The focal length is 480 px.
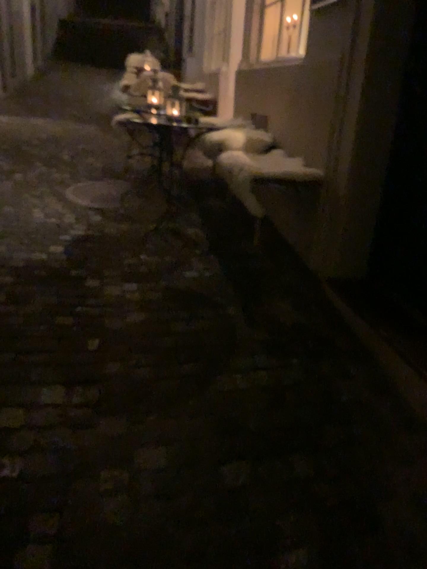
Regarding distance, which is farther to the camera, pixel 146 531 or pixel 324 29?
pixel 324 29

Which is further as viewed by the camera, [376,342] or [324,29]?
[324,29]

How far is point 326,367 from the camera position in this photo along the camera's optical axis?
200cm

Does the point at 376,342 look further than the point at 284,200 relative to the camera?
No

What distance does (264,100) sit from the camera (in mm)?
3848

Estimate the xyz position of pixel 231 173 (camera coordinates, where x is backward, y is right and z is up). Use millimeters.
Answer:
(-2908, 113, 638)

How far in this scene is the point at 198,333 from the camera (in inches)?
87.0

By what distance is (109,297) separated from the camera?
8.13 feet

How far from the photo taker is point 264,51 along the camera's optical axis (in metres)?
4.41

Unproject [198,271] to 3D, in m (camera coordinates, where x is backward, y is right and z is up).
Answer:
(-2.78, -0.09, 0.04)

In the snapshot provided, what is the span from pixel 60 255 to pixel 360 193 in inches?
68.6

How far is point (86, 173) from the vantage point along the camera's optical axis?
4344 millimetres

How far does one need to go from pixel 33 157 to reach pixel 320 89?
2926 mm

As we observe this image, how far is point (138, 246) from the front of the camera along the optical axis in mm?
3070

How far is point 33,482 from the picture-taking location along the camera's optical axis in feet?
4.69

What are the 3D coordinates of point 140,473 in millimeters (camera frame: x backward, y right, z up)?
(-1505, -228, -614)

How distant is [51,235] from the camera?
3109 millimetres

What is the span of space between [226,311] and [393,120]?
123cm

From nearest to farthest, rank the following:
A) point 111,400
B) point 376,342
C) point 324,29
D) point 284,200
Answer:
point 111,400
point 376,342
point 324,29
point 284,200

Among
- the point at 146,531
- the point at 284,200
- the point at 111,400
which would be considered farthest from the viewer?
the point at 284,200

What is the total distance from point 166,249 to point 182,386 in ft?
4.38

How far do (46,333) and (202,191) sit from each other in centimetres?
237

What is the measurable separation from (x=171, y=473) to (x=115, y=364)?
2.00ft
